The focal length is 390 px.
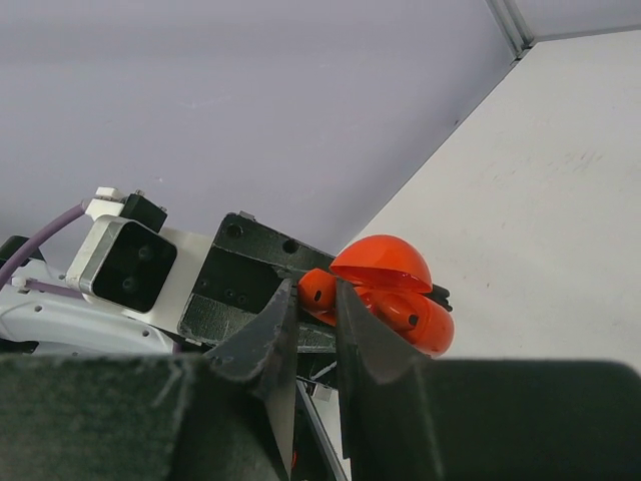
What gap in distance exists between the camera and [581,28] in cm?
63.7

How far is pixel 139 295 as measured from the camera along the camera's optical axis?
0.21 metres

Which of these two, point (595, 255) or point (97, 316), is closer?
point (97, 316)

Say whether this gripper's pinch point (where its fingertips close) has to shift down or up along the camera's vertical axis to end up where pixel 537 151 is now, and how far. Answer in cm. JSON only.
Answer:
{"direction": "up", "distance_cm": 14.5}

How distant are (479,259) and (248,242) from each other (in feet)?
1.23

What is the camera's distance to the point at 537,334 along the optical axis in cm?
38.8

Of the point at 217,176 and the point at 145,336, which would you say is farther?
the point at 217,176

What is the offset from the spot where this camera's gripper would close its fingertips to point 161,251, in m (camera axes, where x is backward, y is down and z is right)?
(-0.063, -0.013, -0.086)

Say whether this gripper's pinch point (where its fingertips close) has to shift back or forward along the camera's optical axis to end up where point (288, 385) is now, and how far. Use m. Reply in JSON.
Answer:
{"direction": "back", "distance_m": 0.066}

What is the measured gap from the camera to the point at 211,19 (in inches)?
23.26

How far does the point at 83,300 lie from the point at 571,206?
51.9cm

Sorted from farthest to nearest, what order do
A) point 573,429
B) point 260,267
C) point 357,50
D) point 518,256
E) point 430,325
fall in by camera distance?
point 357,50 > point 518,256 > point 260,267 > point 430,325 > point 573,429

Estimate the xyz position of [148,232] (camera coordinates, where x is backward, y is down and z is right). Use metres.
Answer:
(-0.205, -0.005, -0.091)

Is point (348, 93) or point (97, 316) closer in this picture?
point (97, 316)

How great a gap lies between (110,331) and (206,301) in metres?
0.19

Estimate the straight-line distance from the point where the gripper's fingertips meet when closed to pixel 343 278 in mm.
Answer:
12

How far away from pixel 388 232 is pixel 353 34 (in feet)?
1.14

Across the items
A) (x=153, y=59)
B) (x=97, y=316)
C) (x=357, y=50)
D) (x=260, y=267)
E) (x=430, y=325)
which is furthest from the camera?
(x=357, y=50)

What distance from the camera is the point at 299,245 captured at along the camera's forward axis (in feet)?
0.66

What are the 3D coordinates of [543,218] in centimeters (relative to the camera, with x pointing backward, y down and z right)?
(-46.6, -2.9, 26.6)

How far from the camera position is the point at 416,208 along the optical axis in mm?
646

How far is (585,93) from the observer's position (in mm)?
541

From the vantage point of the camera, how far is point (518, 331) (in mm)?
402

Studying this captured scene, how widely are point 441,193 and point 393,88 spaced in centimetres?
24.0

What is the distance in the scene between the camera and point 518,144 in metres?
0.57

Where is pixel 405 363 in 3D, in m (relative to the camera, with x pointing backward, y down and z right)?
(-0.074, 0.023, 0.016)

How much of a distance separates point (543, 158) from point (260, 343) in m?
0.55
